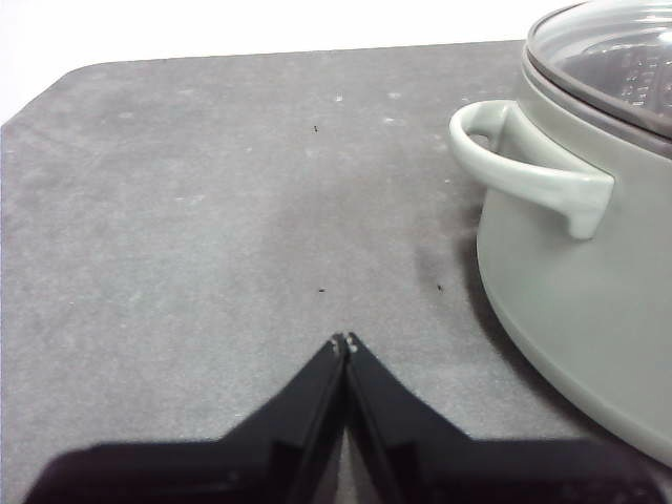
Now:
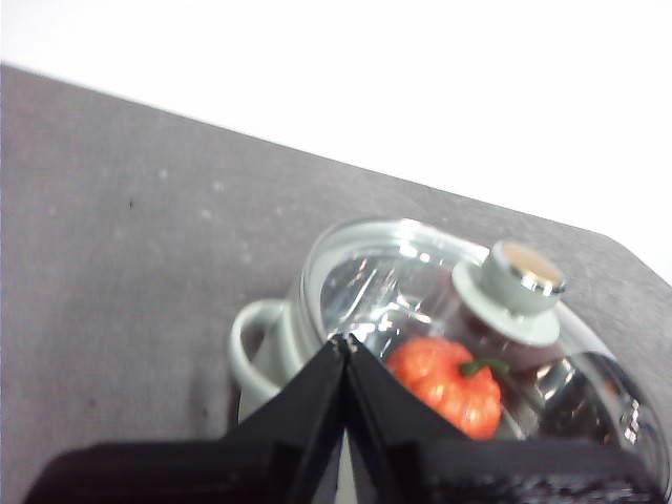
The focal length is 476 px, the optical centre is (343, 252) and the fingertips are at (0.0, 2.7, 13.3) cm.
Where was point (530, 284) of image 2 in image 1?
out of view
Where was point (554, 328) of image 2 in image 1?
out of view
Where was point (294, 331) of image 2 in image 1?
[540, 123]
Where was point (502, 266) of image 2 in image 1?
out of view
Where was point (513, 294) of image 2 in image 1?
out of view
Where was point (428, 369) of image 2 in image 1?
out of view
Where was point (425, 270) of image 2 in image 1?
out of view
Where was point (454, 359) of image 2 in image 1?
out of view
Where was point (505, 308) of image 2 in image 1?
out of view
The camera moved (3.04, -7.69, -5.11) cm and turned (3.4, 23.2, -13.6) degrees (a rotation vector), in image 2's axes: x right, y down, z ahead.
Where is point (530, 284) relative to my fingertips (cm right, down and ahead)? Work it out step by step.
Match in image 1: out of view, so can't triangulate
Depth ≈ 26.1 cm
Right of the camera = (x - centre x) · depth / focal length = (530 - 343) · 26.1 / 476 = 10.3 cm
Down from the camera = (y - centre y) · depth / focal length = (284 - 252) · 26.1 / 476 = 1.8 cm
Offset = (right, down, depth) - fingertips = (10.3, 1.8, 26.1) - (0.0, 2.7, 13.3) = (10.3, -0.9, 12.8) cm
Between the fingers? no
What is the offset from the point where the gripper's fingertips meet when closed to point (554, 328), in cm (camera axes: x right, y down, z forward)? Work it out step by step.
Match in image 1: out of view, so can't triangulate
Depth ≈ 28.1 cm
Right of the camera = (x - centre x) · depth / focal length = (554 - 343) · 28.1 / 476 = 12.5 cm
Down from the camera = (y - centre y) · depth / focal length = (328 - 252) · 28.1 / 476 = 4.5 cm
Offset = (right, down, depth) - fingertips = (12.5, 4.5, 28.1) - (0.0, 2.7, 13.3) = (12.5, 1.8, 14.8) cm
Between the fingers? no
